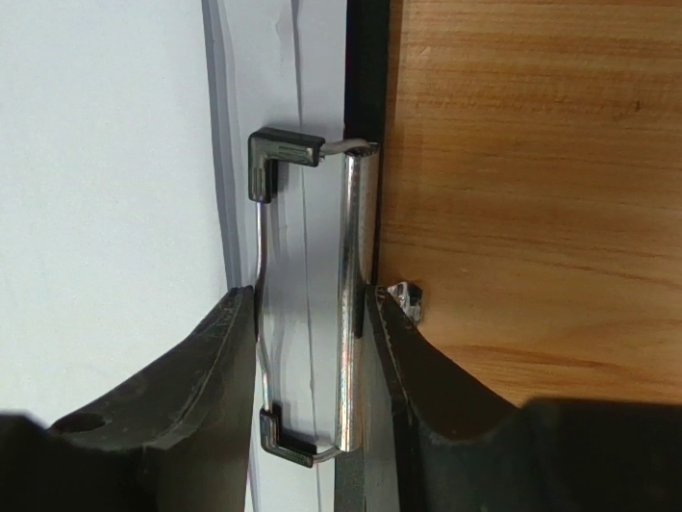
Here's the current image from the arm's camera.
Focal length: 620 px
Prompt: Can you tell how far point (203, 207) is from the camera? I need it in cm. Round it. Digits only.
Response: 16

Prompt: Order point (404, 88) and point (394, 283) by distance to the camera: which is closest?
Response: point (404, 88)

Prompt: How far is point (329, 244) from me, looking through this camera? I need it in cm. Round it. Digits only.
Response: 15

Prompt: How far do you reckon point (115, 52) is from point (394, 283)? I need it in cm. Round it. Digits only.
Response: 9

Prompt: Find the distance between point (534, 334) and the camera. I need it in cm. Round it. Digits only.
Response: 15

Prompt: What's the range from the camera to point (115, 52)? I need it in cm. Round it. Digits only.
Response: 15

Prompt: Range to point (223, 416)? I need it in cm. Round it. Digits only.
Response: 9

